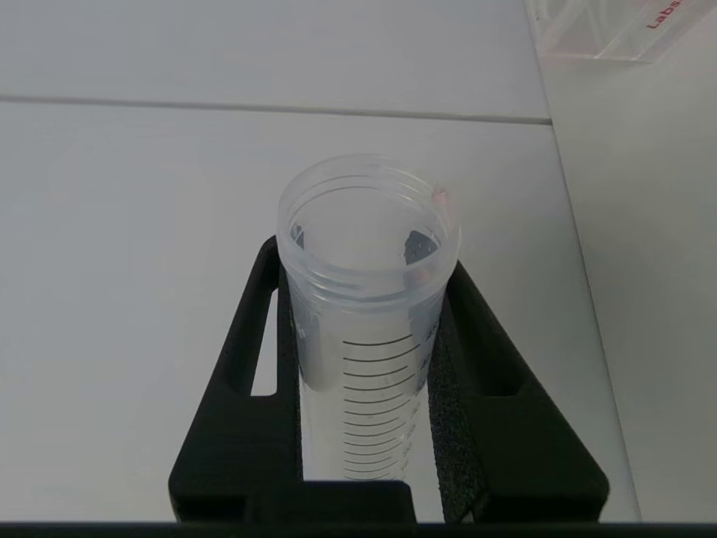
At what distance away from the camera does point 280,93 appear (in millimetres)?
367

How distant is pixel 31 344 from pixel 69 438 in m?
0.06

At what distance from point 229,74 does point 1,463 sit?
30.2 cm

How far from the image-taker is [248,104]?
14.12 inches

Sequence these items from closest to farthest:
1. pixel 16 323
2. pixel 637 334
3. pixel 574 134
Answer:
pixel 16 323 < pixel 637 334 < pixel 574 134

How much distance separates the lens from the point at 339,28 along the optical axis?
0.40 metres

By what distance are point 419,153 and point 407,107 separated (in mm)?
41

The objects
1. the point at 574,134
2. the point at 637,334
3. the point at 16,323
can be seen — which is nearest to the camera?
the point at 16,323

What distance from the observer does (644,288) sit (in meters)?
0.34

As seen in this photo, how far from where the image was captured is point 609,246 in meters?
0.37

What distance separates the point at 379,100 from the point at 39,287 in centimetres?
28.1

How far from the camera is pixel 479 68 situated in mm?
416

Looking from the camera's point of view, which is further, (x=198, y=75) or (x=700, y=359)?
(x=198, y=75)

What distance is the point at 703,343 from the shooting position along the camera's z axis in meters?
0.29

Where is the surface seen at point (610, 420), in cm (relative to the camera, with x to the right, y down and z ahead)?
(17.0, 10.3, 34.3)

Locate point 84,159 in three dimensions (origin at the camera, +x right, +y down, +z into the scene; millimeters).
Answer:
(-192, -77, 320)

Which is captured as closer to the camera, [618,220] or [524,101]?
[618,220]

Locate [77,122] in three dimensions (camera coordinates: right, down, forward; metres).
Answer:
(-0.202, -0.105, 0.327)

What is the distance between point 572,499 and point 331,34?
40.0cm

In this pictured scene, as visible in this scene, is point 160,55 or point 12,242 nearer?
point 12,242

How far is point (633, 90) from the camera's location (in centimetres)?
34.4

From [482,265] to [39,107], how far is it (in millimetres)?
340

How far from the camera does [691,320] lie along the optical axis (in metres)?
0.30
